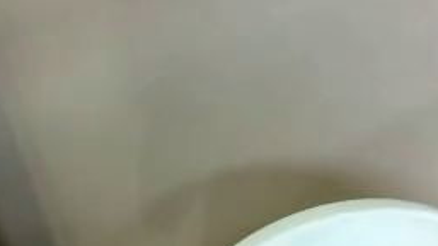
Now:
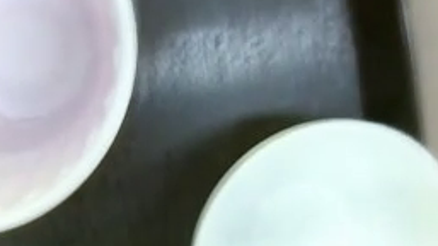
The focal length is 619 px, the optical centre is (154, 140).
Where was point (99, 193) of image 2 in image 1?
out of view
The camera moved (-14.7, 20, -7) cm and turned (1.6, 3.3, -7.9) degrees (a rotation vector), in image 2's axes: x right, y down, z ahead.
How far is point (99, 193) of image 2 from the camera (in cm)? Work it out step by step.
In image 1: out of view, so can't triangulate
Estimated depth: about 27.2 cm
